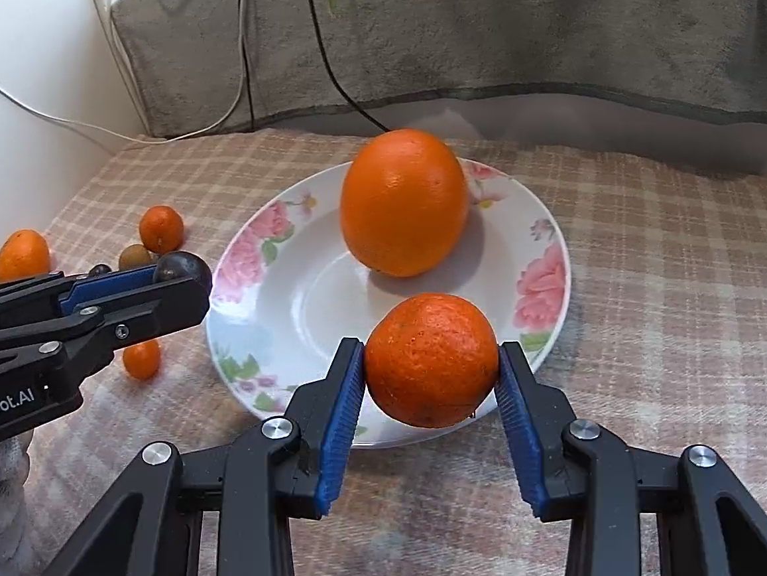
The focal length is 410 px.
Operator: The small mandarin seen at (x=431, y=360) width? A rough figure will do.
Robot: About 4 cm, judging by the image.
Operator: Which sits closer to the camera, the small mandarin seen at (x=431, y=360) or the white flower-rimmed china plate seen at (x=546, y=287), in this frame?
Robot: That's the small mandarin.
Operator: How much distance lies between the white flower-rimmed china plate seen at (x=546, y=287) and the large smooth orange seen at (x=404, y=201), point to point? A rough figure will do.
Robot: 7 cm
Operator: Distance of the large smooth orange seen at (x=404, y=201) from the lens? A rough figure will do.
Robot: It's roughly 18 cm from the lens.
